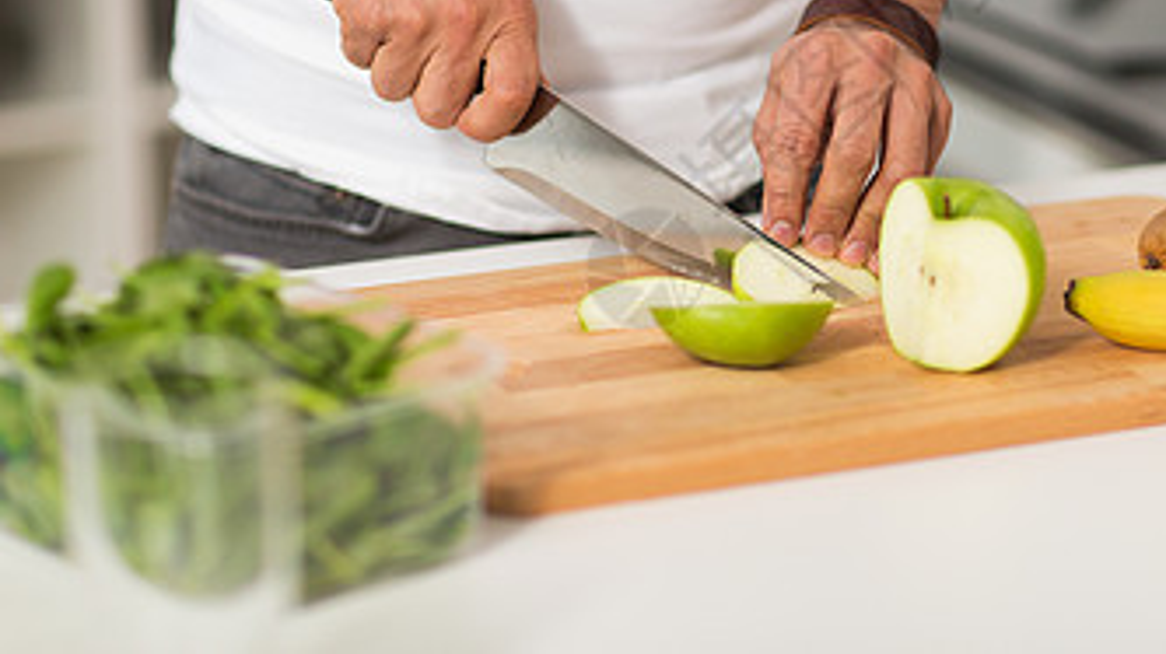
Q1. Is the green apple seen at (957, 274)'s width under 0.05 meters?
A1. No

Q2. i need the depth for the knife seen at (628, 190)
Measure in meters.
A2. 1.409 meters

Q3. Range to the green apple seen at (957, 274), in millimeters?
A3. 1292 millimeters

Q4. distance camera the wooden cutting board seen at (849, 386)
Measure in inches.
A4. 50.6 inches

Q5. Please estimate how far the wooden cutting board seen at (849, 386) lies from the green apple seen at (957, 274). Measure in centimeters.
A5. 6.1 centimeters

